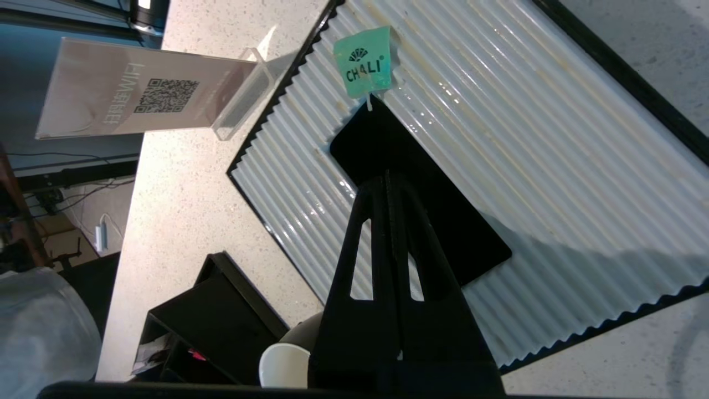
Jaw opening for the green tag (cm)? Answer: 1.9 centimeters
